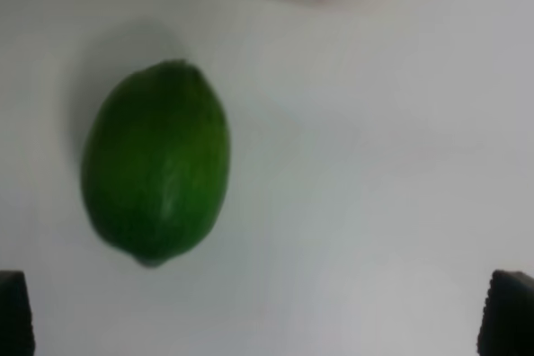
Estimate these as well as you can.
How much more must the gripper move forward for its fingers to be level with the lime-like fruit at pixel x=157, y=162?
Along the gripper's pointing direction, the lime-like fruit at pixel x=157, y=162 lies ahead of the fingertips by 0.086 meters.
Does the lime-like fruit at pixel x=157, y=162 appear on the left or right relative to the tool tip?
To bring the tool in line with the lime-like fruit at pixel x=157, y=162, nudge it left.
